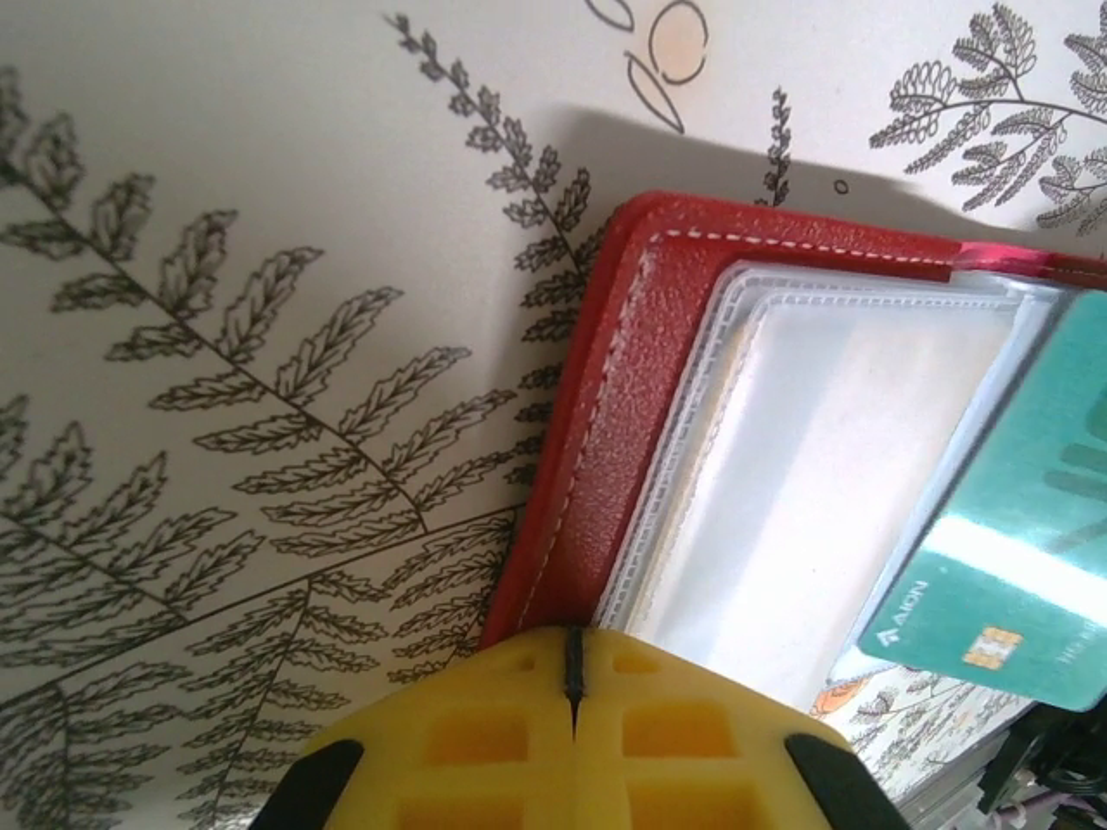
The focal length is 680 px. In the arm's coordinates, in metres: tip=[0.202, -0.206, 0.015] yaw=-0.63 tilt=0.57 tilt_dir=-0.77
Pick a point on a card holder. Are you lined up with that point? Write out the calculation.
Card holder: pixel (597, 400)
Going straight down, the gripper lands at: (552, 637)
Gap right in the image ≈ 0.002 m
Gap up in the image ≈ 0.043 m
Image right, in the arm's axes = (cos(yaw), sin(yaw)) = (cos(-0.63), sin(-0.63)) = (0.808, -0.589)
Image up, in the arm's axes = (-sin(yaw), cos(yaw)) = (0.589, 0.808)
Move = gap right × image right + gap up × image up = 0.002 × (0.808, -0.589) + 0.043 × (0.589, 0.808) = (0.027, 0.034) m
Target = tip + move = (0.202, -0.206) + (0.027, 0.034) = (0.229, -0.172) m
Distance to move = √(0.027² + 0.034²) = 0.043 m
Lined up (within 0.02 m)? 0.043 ≥ 0.02, so no
